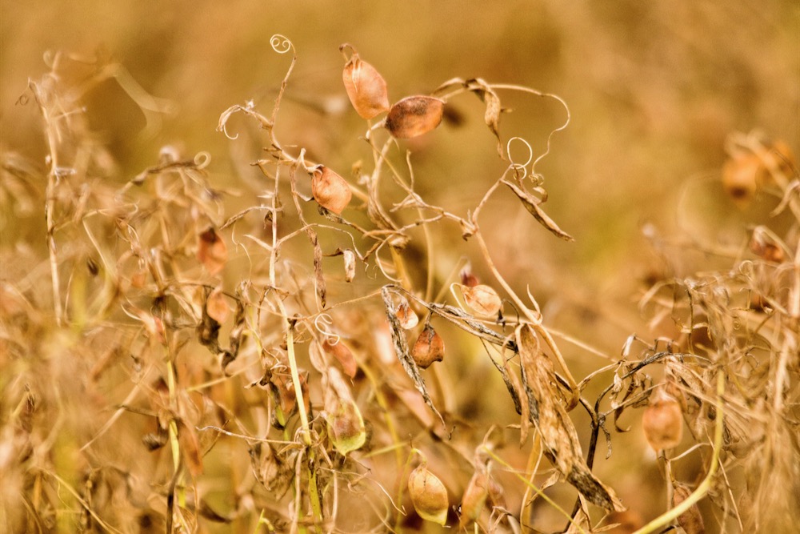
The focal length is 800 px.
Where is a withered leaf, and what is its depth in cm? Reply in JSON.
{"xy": [557, 422], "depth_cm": 14.4}
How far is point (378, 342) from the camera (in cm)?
20.6
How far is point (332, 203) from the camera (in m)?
0.158
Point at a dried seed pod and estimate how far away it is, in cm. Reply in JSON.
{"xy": [365, 86], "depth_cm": 16.2}
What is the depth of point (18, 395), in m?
0.178
